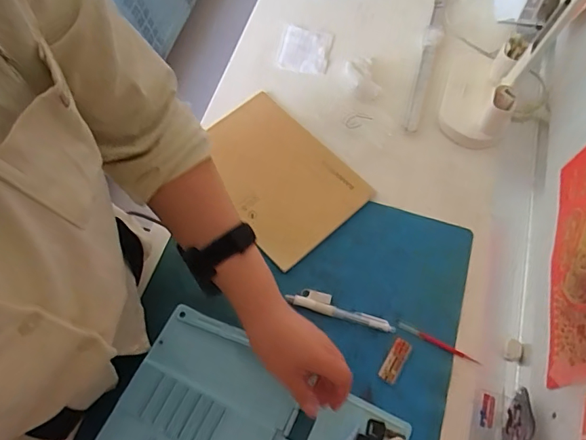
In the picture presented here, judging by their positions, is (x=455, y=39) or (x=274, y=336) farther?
(x=455, y=39)

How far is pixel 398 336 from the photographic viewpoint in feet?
1.82

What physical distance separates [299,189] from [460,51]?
357mm

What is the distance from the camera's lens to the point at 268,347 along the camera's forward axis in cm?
44.0

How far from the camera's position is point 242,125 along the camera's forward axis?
0.68 m

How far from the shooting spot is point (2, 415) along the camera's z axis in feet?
0.91

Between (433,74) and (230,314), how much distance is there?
1.595ft

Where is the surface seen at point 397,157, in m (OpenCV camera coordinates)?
(0.153, -0.090, 0.665)

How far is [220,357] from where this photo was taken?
532 mm

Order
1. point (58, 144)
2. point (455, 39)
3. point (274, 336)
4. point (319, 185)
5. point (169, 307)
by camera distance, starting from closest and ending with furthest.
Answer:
point (58, 144), point (274, 336), point (169, 307), point (319, 185), point (455, 39)

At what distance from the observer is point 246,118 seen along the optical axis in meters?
0.69

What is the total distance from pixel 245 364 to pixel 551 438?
32.4 centimetres

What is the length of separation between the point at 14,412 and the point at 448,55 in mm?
726

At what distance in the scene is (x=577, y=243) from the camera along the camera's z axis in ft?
1.59

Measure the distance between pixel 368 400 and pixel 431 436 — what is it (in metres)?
0.08

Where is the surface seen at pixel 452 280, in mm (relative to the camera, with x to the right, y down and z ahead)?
(208, 79, 594)

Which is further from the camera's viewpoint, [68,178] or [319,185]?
[319,185]

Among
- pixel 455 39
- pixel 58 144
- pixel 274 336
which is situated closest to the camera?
pixel 58 144

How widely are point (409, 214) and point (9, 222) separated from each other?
0.49m

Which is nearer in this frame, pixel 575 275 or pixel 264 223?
pixel 575 275

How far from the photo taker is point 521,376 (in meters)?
0.54

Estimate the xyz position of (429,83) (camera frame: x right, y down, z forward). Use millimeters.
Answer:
(216, -216, 720)

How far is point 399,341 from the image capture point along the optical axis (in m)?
0.55
